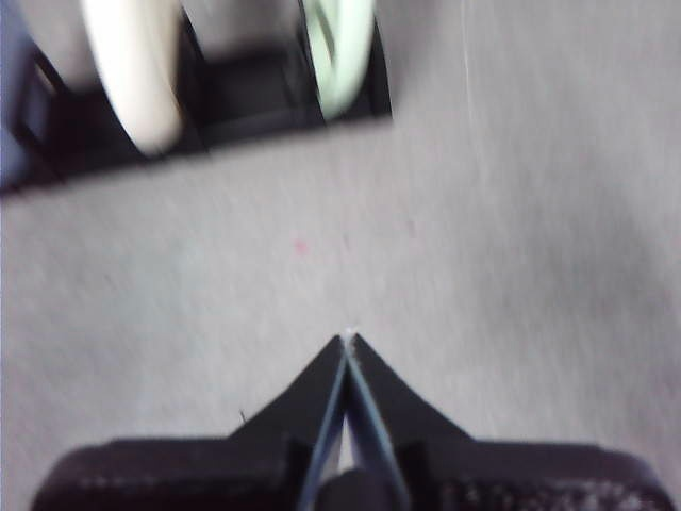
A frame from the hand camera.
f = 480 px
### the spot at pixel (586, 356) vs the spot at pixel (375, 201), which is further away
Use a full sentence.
Out of the spot at pixel (586, 356) and the spot at pixel (375, 201), the one further from the camera is the spot at pixel (375, 201).

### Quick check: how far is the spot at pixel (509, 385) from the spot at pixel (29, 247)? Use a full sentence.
Taking depth into account, the spot at pixel (509, 385) and the spot at pixel (29, 247) are 41.0 cm apart.

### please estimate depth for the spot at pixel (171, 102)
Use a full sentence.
The z-distance from the camera to the spot at pixel (171, 102) is 37.2 cm.

